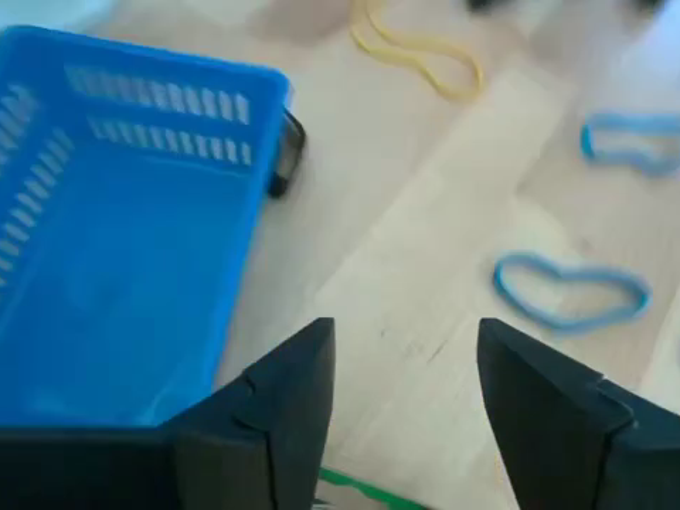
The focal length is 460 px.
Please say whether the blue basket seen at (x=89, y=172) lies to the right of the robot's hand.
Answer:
no
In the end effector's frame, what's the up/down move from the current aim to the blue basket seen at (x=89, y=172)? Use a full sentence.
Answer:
In the wrist camera image, the vertical offset of the blue basket seen at (x=89, y=172) from the gripper's pointing line is 2.1 cm up.
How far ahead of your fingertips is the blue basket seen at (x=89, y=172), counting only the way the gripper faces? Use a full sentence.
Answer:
Along the tool axis, the blue basket seen at (x=89, y=172) sits beyond the tool tip by 12.1 cm.
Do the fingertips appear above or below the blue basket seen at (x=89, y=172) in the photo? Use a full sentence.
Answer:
In the photo, the fingertips are below the blue basket seen at (x=89, y=172).
